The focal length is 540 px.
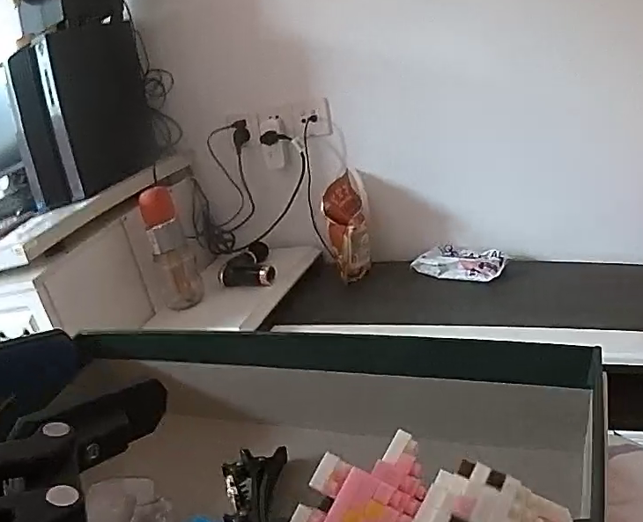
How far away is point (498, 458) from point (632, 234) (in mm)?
978

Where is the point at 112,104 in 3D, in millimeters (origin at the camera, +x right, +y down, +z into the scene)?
(-463, -361, 1104)

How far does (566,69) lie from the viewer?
0.934 meters

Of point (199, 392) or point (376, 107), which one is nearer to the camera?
point (199, 392)

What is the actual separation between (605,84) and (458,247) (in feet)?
1.553

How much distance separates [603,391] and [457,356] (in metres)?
0.061

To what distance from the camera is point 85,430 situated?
12.8cm

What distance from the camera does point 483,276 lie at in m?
1.033

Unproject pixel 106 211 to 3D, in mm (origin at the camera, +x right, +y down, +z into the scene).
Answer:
(-452, -122, 1081)

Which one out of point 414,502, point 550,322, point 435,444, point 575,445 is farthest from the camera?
point 550,322

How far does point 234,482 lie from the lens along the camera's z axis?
8.42 inches

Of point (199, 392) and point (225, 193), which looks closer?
point (199, 392)

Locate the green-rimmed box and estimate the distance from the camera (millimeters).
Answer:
(352, 351), 229 millimeters

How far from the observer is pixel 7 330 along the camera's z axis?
0.970 m

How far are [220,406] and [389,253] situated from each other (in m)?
0.982

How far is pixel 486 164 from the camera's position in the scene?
1.068 m

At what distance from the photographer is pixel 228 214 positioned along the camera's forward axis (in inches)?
51.84

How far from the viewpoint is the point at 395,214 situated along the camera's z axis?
46.68 inches
